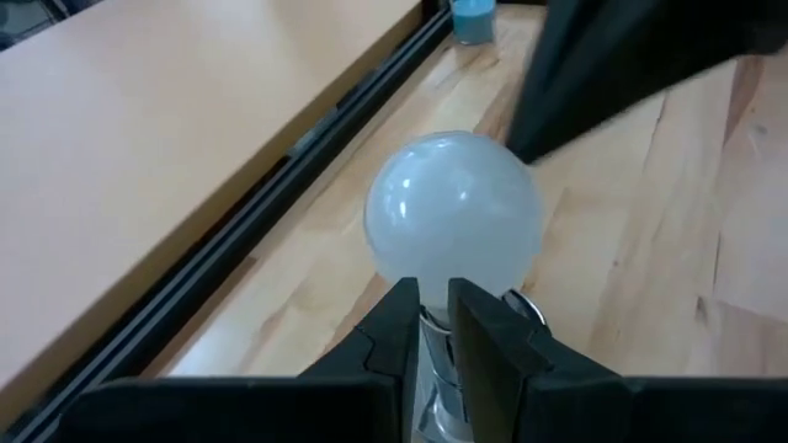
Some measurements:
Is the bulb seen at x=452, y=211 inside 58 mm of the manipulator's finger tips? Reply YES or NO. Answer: YES.
